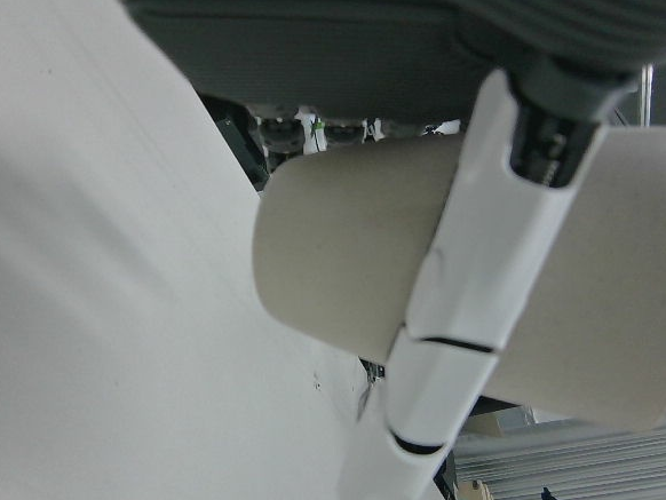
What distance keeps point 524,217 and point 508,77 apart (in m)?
0.020

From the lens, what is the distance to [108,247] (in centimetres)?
33.5

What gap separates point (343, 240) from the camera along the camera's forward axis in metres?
0.109

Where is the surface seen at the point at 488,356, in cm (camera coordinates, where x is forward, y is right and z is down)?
(8.5, 2.5, 1.7)

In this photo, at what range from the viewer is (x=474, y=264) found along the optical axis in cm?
8.0

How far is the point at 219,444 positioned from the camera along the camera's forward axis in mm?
397

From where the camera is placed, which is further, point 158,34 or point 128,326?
point 128,326

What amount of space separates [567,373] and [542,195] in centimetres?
4.0

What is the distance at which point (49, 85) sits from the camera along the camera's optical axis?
32.0 cm

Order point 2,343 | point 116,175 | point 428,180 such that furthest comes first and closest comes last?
point 116,175, point 2,343, point 428,180

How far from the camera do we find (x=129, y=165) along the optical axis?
37.9 centimetres

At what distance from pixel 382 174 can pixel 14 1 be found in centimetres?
30.8

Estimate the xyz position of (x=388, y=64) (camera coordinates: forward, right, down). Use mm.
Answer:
(82, 9, -29)

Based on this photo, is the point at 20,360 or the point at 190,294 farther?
the point at 190,294

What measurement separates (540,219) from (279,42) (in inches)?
1.82

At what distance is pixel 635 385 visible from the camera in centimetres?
9.2

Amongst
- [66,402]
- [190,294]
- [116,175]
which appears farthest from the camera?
[190,294]

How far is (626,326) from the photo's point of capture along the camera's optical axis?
9.0 cm

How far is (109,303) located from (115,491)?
106 millimetres

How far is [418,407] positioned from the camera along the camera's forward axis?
0.091 meters

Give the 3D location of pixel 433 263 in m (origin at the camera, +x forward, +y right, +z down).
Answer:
(0.087, 0.017, 0.002)

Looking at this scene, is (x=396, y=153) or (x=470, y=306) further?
(x=396, y=153)

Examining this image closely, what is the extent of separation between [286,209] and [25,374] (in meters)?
0.207
